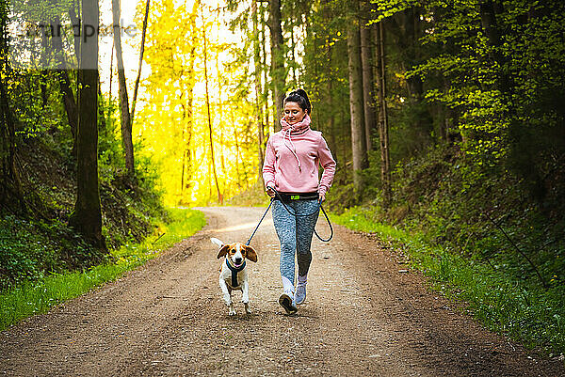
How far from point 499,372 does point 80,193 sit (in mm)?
9690

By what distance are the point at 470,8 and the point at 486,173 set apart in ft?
10.9

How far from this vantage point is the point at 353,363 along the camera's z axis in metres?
4.60

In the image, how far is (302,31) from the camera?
27547mm

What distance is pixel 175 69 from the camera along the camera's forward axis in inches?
1464

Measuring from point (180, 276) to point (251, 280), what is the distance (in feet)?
5.00

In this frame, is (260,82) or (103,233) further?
(260,82)

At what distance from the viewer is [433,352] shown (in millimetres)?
4875

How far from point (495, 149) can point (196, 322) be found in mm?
6765

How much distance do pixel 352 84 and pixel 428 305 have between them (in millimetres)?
16775

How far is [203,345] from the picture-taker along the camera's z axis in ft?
16.9

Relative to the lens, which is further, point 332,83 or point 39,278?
point 332,83

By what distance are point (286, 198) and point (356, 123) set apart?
56.0 feet

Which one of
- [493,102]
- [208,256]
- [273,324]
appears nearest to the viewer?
[273,324]

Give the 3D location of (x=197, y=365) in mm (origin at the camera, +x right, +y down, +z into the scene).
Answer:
(-699, 1452, 4574)

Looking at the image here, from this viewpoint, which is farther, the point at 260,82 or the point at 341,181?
the point at 260,82

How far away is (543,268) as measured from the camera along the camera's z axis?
27.1 ft

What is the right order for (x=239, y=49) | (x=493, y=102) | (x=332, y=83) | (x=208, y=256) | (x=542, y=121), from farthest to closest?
(x=239, y=49) → (x=332, y=83) → (x=208, y=256) → (x=493, y=102) → (x=542, y=121)

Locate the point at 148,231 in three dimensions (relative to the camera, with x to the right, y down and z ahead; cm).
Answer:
(-408, 132, 1697)

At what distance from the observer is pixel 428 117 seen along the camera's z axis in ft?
62.7

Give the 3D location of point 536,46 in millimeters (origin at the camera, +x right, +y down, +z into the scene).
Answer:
(4146, -2323, 9109)

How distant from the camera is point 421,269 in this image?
9.64 m

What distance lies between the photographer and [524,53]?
9.32 meters
